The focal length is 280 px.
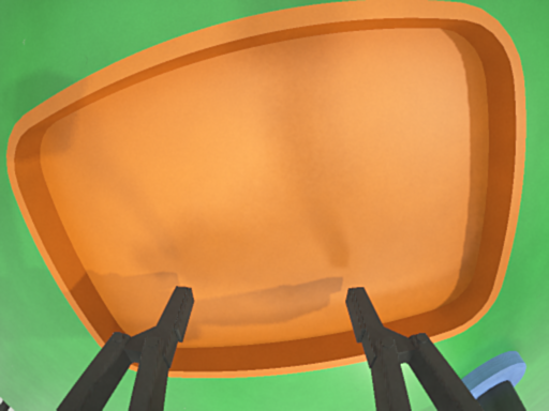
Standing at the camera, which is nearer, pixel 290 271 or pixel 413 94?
pixel 413 94

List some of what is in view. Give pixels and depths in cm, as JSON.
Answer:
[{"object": "tray", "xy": [284, 182], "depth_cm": 11.4}]

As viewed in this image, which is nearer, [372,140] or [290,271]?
[372,140]

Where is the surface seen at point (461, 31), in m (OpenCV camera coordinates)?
(0.077, -0.072, 0.082)

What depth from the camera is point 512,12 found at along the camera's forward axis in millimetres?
78

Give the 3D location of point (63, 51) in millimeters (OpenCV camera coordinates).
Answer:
(-101, -74, 93)

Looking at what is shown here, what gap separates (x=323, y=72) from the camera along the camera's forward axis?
97 mm

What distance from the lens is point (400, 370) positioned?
76 mm

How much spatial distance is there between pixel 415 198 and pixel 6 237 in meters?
0.26

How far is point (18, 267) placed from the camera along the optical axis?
145 millimetres

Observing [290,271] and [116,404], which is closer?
[290,271]

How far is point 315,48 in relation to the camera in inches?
3.66

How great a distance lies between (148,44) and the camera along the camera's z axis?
9.5 centimetres

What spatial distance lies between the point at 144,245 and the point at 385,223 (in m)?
0.12

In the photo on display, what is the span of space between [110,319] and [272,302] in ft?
0.35

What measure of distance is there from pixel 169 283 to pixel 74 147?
8.5 centimetres

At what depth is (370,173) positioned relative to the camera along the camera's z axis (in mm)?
112

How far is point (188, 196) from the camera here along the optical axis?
0.12 meters
